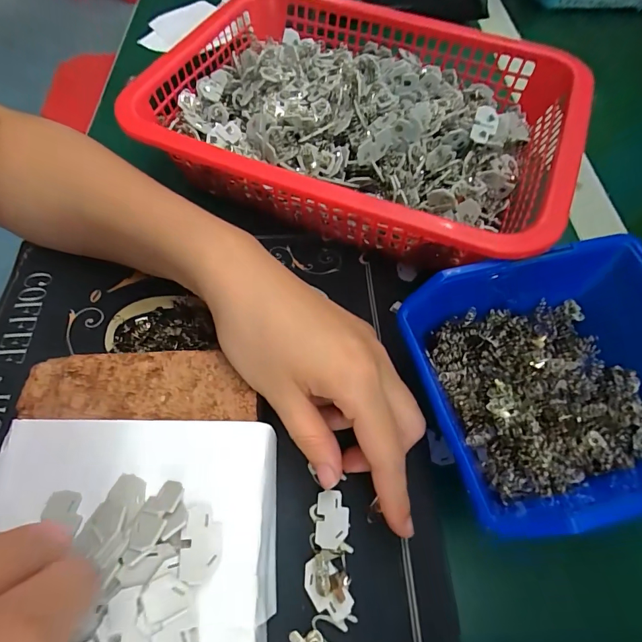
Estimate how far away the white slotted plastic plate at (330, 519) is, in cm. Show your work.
Edge pixels: (333, 490), (331, 549)
True size: about 3.0 cm
Size in pixels = sqrt((333 - 331)^2 + (549 - 490)^2) = 59 px
Focal length: about 390 px
Distance = focal length * true size / size in pixels = 390 * 3.0 / 59 = 19.8 cm
